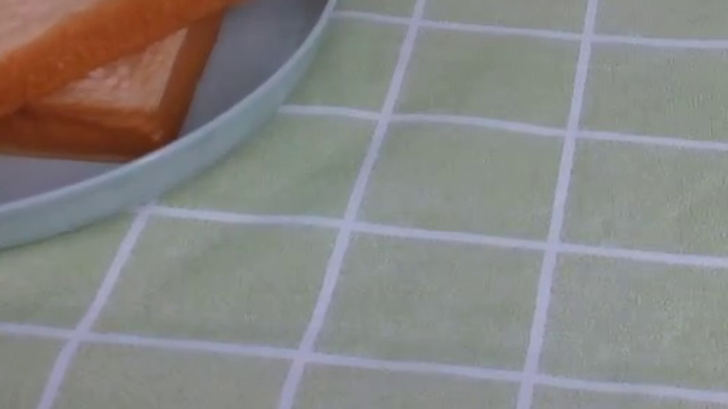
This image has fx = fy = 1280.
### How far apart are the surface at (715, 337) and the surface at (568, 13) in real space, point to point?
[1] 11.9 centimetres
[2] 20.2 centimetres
[1] 11.9 centimetres

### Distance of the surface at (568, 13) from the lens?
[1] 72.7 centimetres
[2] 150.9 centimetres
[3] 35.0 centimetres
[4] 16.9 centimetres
[3] 35.0 centimetres

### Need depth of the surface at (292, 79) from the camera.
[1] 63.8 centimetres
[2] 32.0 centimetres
[2] 32.0 centimetres

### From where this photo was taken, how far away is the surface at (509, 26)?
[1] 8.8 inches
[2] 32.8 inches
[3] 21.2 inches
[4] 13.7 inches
[4] 13.7 inches

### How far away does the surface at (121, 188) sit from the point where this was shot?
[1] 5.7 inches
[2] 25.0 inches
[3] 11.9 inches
[3] 11.9 inches

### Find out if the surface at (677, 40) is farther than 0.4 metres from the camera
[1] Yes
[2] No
[2] No

